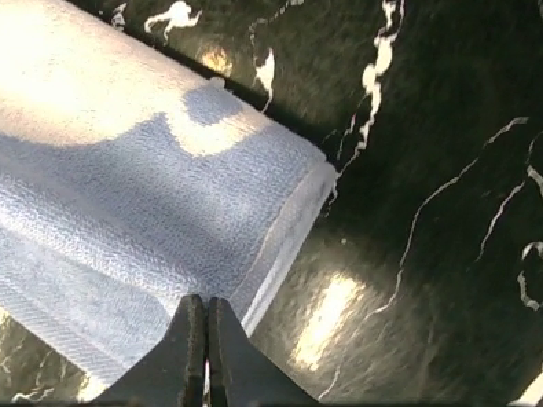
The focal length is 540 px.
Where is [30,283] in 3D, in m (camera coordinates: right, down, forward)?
(-0.105, 0.035, 0.224)

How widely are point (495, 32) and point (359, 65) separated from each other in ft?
0.139

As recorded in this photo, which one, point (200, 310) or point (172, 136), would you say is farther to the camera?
point (172, 136)

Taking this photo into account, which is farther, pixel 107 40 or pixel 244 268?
pixel 107 40

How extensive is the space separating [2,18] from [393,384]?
0.206 meters

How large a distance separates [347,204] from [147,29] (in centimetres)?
10.3

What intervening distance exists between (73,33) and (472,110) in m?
0.143

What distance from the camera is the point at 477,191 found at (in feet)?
0.624

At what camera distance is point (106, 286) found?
20.3 centimetres

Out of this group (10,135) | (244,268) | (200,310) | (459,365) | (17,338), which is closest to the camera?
(200,310)

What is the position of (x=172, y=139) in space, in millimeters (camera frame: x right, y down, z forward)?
(-33, -21, 180)

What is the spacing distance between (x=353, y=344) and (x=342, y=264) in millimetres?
32

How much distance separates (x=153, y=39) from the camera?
8.35 inches

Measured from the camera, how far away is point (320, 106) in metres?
0.199

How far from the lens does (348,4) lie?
0.191 metres

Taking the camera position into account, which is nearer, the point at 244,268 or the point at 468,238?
the point at 244,268

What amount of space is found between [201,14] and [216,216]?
3.34 inches

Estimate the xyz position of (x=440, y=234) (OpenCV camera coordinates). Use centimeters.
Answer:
(5.9, 1.1, 19.6)

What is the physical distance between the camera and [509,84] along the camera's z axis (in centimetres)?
18.2

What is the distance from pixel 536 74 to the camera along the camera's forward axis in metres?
0.180

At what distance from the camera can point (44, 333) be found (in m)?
0.230

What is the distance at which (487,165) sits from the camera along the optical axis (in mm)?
188

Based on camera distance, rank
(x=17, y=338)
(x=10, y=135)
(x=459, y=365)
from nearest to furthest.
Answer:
(x=10, y=135) < (x=459, y=365) < (x=17, y=338)
